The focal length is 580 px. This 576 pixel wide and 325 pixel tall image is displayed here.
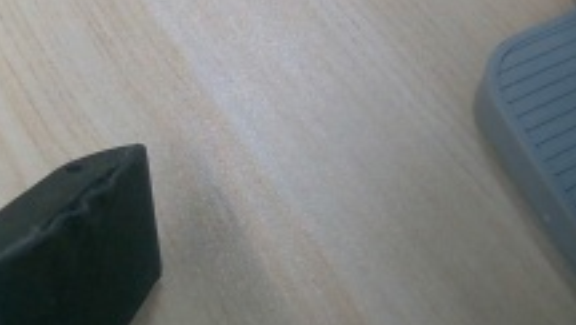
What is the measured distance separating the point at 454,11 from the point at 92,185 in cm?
8.8

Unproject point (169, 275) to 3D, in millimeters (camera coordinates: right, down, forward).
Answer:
(-20, 19, 105)

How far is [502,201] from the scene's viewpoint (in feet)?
0.353

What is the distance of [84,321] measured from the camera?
7.3 centimetres

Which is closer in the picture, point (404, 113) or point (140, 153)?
point (140, 153)

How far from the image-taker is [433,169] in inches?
4.36

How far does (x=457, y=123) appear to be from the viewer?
0.115m

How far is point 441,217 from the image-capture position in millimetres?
107

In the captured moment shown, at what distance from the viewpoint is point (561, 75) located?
0.102 metres

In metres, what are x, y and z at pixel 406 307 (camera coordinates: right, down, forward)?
(0.021, 0.025, 0.101)

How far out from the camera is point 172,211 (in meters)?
0.109

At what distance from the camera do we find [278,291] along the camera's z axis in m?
0.103

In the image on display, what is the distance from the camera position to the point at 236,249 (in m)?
0.106

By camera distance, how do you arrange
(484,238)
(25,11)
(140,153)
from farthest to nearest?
1. (25,11)
2. (484,238)
3. (140,153)

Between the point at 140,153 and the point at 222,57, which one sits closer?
the point at 140,153

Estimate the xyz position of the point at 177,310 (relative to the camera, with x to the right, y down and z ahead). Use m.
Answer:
(-0.018, 0.024, 0.102)

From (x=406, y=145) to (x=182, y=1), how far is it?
0.058 m

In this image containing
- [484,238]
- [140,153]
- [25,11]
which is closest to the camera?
[140,153]

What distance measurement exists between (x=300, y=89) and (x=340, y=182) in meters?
0.022

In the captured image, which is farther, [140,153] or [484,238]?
[484,238]

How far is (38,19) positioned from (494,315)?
10.8cm

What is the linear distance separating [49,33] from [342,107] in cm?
6.2

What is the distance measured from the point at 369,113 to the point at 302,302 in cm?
3.9
